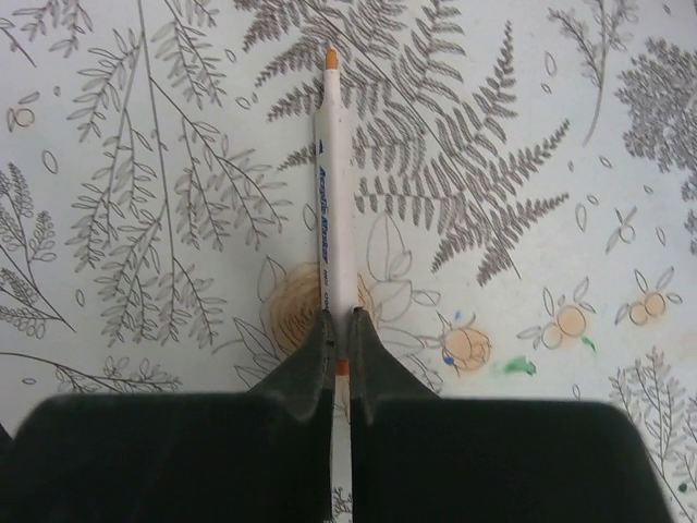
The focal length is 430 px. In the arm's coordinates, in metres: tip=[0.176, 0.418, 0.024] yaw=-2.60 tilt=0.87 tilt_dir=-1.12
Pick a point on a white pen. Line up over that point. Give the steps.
White pen: pixel (334, 184)
Going straight down, the gripper lands at: (342, 318)
Error right in the picture ≈ -0.003 m
Error up in the picture ≈ 0.048 m
Picture right, in the arm's axes = (cos(yaw), sin(yaw)) = (cos(-2.60), sin(-2.60)) = (-0.857, -0.516)
Picture up, in the arm's axes = (-sin(yaw), cos(yaw)) = (0.516, -0.857)
Move = error right * picture right + error up * picture up = -0.003 * (-0.857, -0.516) + 0.048 * (0.516, -0.857) = (0.027, -0.040) m
Goal = tip + move = (0.176, 0.418) + (0.027, -0.040) = (0.203, 0.378) m
Distance to move = sqrt(0.027^2 + (-0.040)^2) = 0.048 m
Lined up before the move (within 0.02 m)? 0.048 >= 0.02, so no
